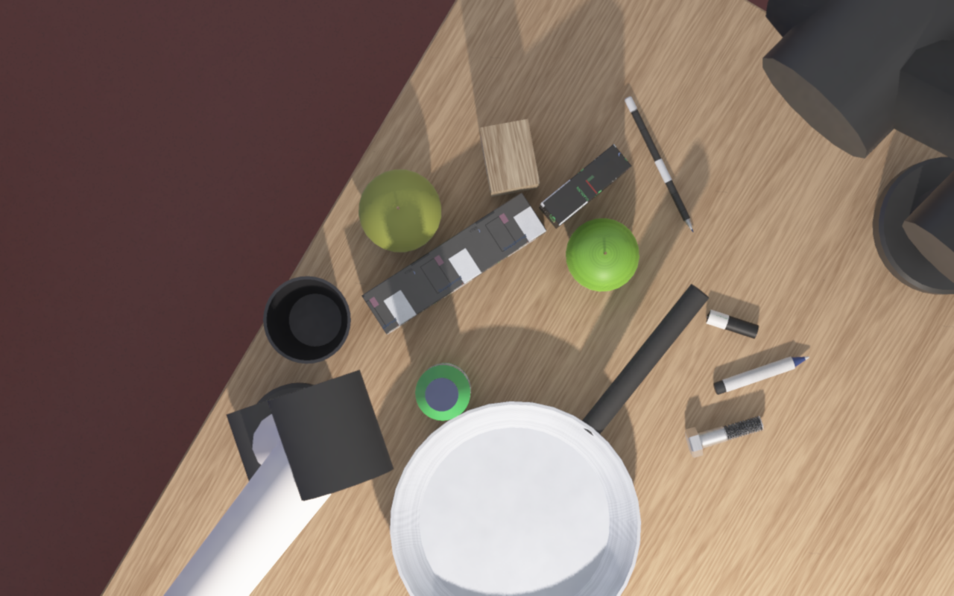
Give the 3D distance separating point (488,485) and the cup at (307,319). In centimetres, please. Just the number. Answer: 24
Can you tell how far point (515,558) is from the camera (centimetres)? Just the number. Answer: 173
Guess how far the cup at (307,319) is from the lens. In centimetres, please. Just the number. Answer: 173
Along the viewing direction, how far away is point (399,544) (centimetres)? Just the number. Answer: 170
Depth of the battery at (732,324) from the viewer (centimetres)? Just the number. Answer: 172
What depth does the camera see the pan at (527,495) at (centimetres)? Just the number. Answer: 173
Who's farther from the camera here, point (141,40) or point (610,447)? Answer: point (141,40)
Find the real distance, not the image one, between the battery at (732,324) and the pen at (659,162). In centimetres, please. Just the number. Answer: 17
